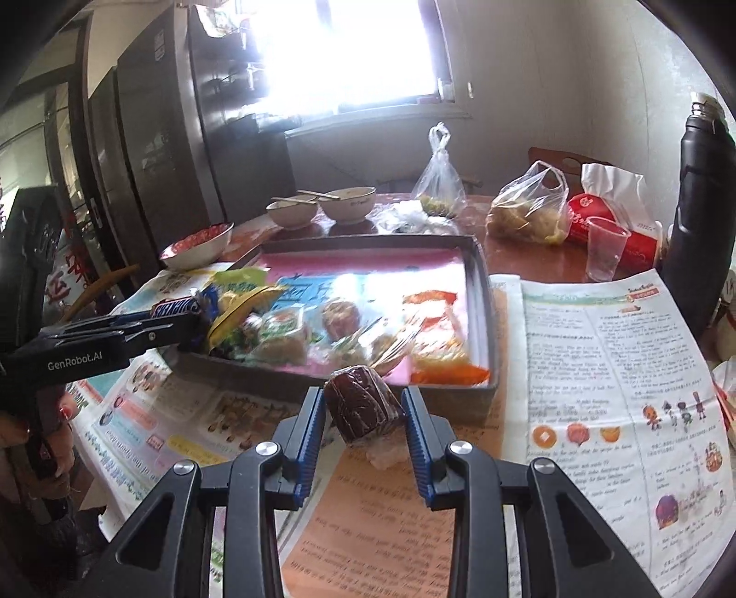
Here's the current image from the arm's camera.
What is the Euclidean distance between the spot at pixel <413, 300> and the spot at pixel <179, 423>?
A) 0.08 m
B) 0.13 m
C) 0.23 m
C
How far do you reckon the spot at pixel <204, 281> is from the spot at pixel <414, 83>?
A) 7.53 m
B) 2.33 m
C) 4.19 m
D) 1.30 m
D
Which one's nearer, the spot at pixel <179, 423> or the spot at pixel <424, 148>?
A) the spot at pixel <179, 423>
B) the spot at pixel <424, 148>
A
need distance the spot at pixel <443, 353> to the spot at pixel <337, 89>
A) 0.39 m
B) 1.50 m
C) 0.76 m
B
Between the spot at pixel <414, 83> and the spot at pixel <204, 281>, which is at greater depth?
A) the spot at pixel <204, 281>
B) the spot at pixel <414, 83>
B
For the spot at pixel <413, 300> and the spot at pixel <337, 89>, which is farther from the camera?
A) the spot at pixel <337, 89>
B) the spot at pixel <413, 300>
A
